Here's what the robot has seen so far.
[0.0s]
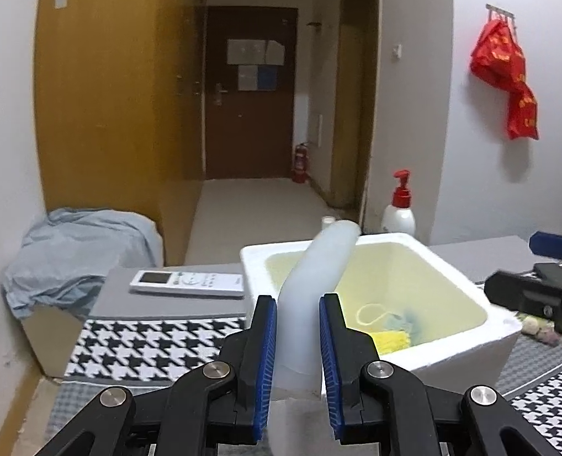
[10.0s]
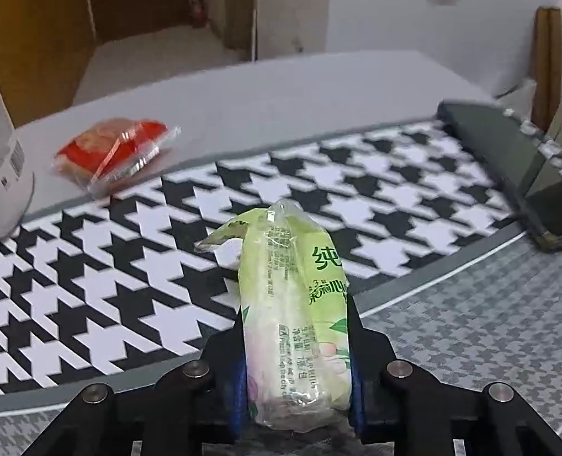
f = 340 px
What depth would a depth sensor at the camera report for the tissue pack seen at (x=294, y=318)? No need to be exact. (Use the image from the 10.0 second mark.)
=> 0.1 meters or so.
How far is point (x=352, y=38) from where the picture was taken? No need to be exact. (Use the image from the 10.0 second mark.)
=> Depth: 1.1 meters.
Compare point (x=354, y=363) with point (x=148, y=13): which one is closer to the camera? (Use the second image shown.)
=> Point (x=354, y=363) is closer.
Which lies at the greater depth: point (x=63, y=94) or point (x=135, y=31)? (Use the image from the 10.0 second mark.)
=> Point (x=135, y=31), I'd say.
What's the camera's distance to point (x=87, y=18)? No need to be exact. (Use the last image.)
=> Its depth is about 2.4 meters.
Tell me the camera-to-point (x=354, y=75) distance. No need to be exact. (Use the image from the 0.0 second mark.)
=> About 2.6 meters from the camera.
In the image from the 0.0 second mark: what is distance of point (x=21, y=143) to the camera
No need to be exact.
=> Looks like 1.1 meters.
